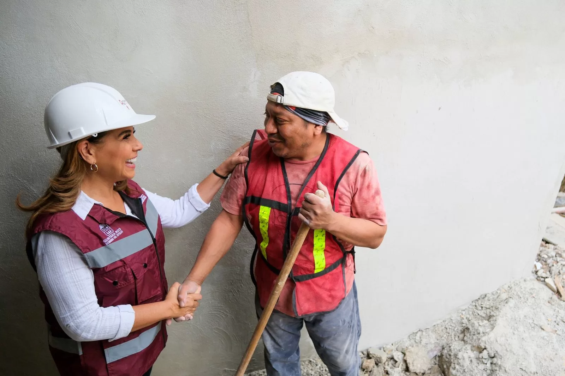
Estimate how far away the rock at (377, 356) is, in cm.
311.1
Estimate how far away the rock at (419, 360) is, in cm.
304.3
